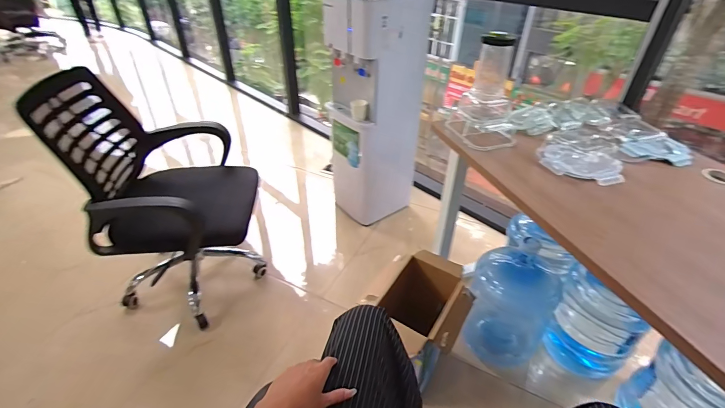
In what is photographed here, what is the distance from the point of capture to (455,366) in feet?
4.239

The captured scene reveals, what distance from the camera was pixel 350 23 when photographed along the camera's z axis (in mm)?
1297

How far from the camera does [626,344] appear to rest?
42.25 inches

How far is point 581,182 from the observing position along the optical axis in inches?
32.97

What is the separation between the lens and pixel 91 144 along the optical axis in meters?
1.120

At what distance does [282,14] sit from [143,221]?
5.784ft

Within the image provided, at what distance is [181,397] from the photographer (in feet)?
3.528

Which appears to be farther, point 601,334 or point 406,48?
point 406,48

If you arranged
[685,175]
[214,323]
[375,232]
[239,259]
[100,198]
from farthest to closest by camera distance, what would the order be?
[375,232] > [239,259] > [214,323] > [100,198] > [685,175]

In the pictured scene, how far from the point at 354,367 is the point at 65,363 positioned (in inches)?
42.61

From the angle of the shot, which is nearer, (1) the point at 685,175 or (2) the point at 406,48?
(1) the point at 685,175

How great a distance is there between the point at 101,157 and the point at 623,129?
1567 millimetres

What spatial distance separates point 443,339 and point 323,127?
7.214 feet

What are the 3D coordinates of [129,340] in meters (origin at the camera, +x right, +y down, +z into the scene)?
(-0.807, 0.471, 1.251)

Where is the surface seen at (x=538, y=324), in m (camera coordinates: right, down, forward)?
(0.564, 0.385, 1.157)

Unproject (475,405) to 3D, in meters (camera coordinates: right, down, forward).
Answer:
(0.366, 0.649, 1.167)

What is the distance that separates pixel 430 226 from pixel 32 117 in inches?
61.53

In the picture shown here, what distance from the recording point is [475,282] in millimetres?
1186

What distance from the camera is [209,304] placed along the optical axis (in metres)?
1.355

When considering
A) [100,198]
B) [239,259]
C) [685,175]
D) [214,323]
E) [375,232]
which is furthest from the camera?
[375,232]

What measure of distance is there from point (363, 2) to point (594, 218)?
963 millimetres

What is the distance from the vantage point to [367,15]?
4.025 feet

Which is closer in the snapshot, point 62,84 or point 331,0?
point 62,84
